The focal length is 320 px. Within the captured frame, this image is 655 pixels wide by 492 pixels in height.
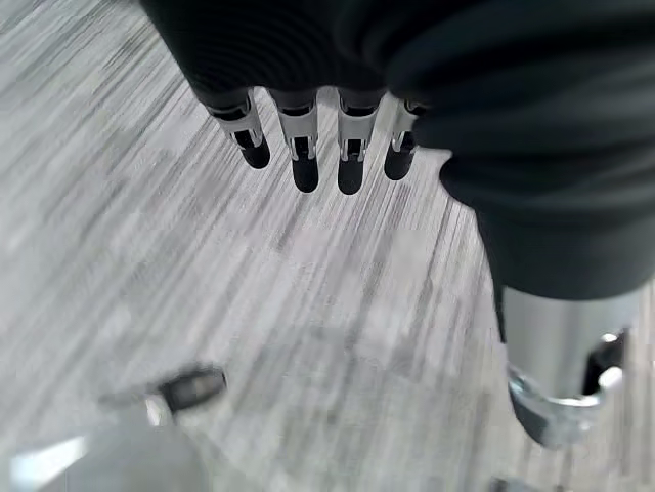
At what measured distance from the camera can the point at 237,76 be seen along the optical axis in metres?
0.07

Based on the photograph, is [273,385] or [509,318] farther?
[273,385]

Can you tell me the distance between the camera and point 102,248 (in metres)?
0.57

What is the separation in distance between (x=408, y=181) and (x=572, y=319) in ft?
2.52

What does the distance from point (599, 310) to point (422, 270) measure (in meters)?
0.68

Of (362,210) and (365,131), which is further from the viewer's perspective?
(362,210)

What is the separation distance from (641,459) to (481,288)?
576 mm

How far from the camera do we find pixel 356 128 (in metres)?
0.13

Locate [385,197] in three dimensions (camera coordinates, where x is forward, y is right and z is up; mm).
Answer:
(757, 120, 159)

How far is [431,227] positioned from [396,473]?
0.52 meters

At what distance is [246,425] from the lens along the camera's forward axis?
53.6cm

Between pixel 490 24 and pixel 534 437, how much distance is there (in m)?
0.10

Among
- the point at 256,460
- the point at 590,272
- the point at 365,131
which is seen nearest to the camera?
the point at 590,272

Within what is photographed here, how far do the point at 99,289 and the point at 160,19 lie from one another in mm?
623

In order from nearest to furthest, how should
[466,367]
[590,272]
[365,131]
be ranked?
[590,272] → [365,131] → [466,367]

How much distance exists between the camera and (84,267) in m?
0.56

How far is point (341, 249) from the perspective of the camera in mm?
684

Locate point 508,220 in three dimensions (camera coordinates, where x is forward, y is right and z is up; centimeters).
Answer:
(6.1, 3.3, 0.8)

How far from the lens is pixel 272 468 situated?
1.734ft

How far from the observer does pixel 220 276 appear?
605 millimetres

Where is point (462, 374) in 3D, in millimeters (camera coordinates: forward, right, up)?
(676, 269, -232)

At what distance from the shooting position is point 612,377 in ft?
0.23

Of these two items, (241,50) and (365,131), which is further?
(365,131)
